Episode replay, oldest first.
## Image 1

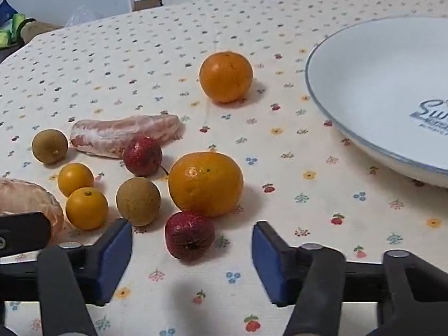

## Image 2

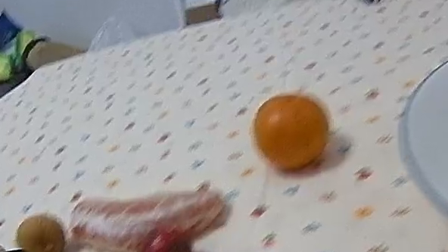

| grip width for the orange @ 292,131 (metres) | 0.041 |
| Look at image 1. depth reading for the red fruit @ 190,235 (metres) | 0.186 |
